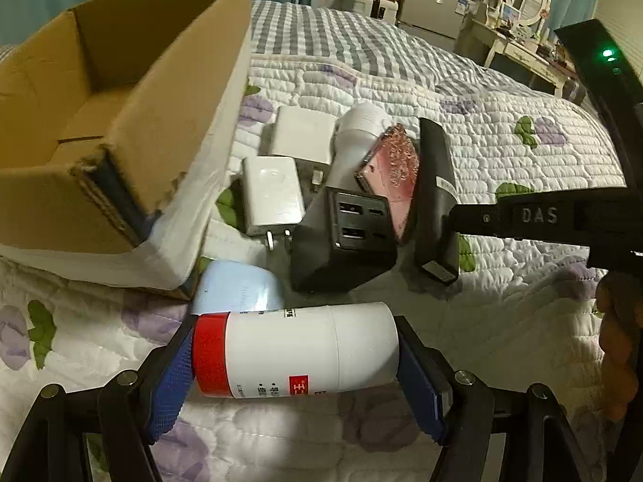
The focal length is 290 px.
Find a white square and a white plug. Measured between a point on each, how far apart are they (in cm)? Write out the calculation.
White square: pixel (302, 132), depth ≈ 21.6 cm
White plug: pixel (271, 196), depth ≈ 19.2 cm
Offset across the image ≈ 5.9 cm
Depth offset = 21.6 - 19.2 = 2.4 cm
Total distance = √(offset across the image² + depth offset²) = √(5.9² + 2.4²) = 6.4 cm
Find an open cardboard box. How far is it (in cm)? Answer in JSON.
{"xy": [84, 118], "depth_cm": 21.0}
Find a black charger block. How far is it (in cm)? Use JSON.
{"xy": [345, 246], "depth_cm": 13.2}
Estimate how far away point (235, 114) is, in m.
0.171
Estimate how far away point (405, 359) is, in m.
0.092
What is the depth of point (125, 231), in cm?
7.6
